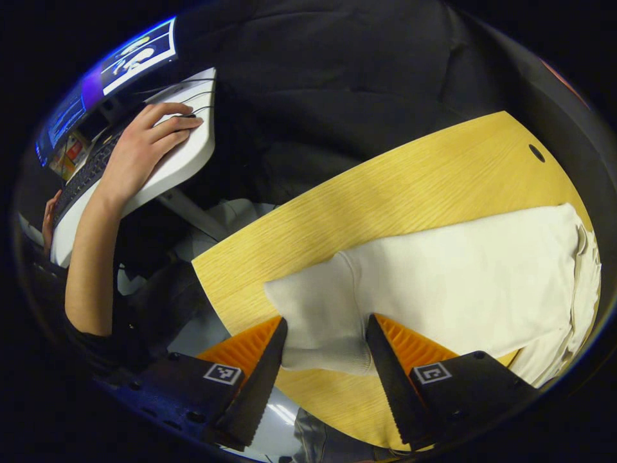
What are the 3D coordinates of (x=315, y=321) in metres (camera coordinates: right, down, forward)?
(0.003, 0.074, 0.136)

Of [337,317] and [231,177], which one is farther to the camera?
[231,177]

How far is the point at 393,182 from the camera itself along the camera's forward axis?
0.590ft

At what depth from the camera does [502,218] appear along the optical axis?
0.155 m

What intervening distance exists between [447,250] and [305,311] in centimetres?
13.3

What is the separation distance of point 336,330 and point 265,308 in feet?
0.183

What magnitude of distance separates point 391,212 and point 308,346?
0.466 feet

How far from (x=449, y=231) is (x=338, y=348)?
149 mm

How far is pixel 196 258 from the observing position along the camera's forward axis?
0.158 m

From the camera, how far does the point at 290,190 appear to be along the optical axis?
102.7 cm

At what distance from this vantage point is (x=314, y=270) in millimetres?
148

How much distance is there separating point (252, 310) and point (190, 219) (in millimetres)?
687

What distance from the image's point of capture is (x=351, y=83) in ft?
1.464

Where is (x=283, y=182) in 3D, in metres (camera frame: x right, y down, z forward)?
(-0.126, -0.275, 0.987)

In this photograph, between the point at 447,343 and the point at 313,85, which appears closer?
the point at 447,343

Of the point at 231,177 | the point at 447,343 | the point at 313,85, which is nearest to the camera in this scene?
the point at 447,343

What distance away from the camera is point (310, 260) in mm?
155

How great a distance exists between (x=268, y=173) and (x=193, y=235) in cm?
52.6

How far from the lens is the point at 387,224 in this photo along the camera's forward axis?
16.4cm

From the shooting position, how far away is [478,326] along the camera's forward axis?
12.2 cm

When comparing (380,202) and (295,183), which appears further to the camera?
(295,183)

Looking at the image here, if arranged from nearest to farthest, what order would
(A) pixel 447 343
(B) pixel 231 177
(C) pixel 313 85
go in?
(A) pixel 447 343 → (C) pixel 313 85 → (B) pixel 231 177

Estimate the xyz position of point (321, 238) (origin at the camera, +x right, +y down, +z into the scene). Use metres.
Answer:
(0.010, 0.006, 0.162)
